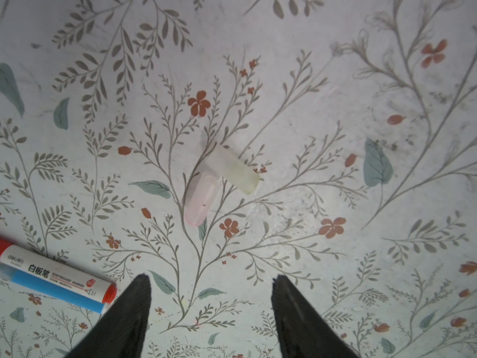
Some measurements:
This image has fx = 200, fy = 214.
For the white-barrelled marker at column 49, row 271 to be centred across the width of the image, it must move to the right.
Since the pale yellow cap at column 235, row 171 won't move, the white-barrelled marker at column 49, row 271 must go to the right in the image to meet it.
Decreasing the gripper's distance from the blue pen at column 55, row 289 requires a lateral move to the left.
In this photo, the way the pale pink cap at column 200, row 199 must go, left or right, to reach the white-barrelled marker at column 49, row 271 is left.
